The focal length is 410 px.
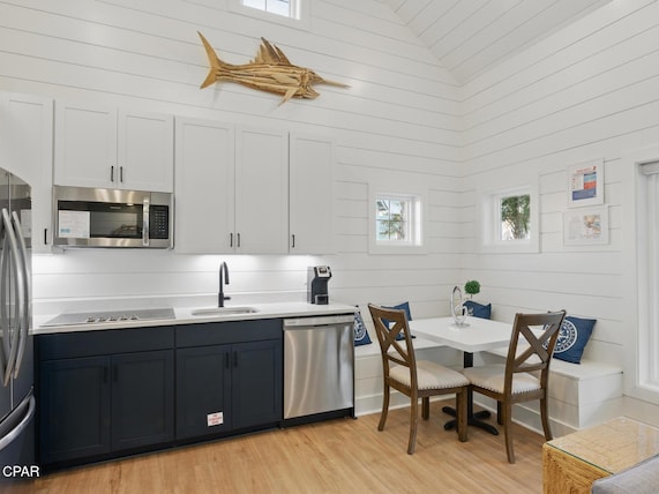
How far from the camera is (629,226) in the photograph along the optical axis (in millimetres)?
3117

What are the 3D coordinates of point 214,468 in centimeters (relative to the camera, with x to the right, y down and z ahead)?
(-76, 145, 268)

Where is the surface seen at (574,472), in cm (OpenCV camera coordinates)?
(87, 81, 147)

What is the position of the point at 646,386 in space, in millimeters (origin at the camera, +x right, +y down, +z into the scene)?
(2346, 1028, 3049)

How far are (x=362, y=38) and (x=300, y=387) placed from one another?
356 cm

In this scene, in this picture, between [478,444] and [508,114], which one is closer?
[478,444]

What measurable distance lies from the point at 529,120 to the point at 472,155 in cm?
82

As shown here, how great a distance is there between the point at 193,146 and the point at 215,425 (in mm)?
2132

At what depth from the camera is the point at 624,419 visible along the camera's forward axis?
1.77 metres

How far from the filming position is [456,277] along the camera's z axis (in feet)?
15.9

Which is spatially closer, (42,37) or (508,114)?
(42,37)

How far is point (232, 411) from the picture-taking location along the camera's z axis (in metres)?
3.04

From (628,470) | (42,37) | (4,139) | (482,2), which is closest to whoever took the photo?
(628,470)

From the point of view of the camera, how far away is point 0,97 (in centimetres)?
267

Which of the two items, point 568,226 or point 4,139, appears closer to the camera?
point 4,139

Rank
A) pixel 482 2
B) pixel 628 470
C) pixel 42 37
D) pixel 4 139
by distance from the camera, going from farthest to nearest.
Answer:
1. pixel 482 2
2. pixel 42 37
3. pixel 4 139
4. pixel 628 470

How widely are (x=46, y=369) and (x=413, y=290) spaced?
3.40 meters

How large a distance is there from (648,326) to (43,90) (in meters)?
4.94

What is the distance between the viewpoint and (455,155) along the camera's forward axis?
4.89 m

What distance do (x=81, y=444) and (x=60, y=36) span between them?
3016mm

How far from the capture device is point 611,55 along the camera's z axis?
329cm

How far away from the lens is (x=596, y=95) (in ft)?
11.2

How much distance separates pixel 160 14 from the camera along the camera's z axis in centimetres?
350
